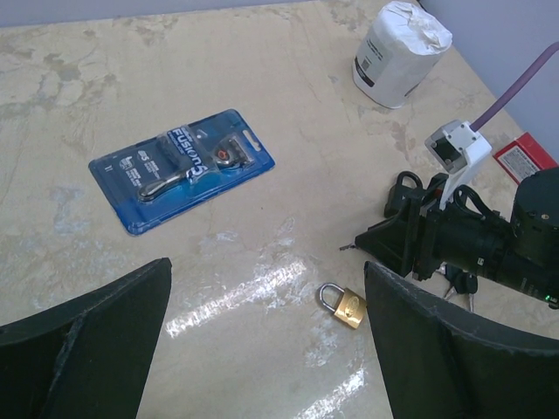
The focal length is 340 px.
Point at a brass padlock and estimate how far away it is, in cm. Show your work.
Position in the image: (350, 312)
Edge pixels: (320, 288), (362, 316)
Apparent size = sqrt((362 - 320)^2 + (316 - 288)^2) = 50 px
Physical size ≈ 5.8 cm
Depth = focal length * physical size / apparent size = 340 * 5.8 / 50 = 39.4 cm
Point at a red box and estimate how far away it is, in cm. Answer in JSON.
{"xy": [522, 157], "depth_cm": 55.6}
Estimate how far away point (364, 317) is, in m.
0.396
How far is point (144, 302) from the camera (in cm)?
11.8
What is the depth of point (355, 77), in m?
0.557
